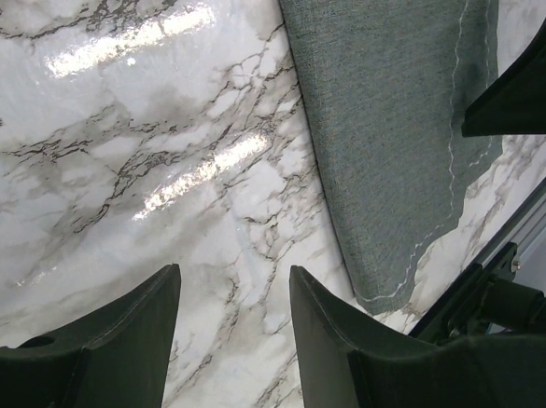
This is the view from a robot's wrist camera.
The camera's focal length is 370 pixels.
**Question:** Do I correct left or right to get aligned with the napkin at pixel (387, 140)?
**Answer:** Right

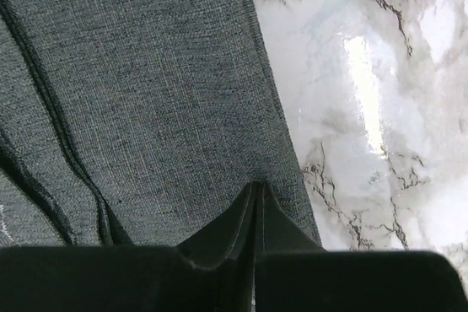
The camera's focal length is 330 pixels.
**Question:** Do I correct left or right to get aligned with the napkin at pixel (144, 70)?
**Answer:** Left

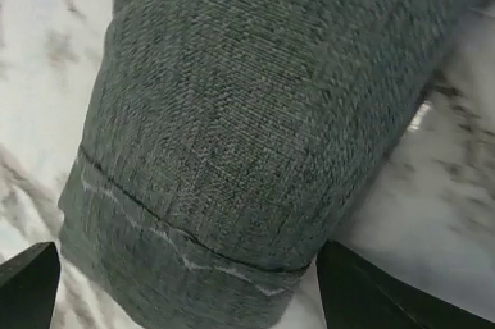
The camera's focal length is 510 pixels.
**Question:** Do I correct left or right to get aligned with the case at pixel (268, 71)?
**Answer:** Right

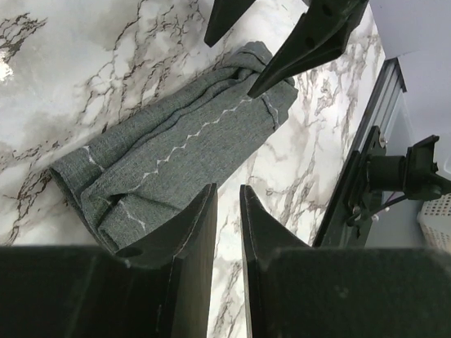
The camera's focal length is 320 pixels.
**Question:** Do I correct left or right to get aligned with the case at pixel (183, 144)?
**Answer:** Left

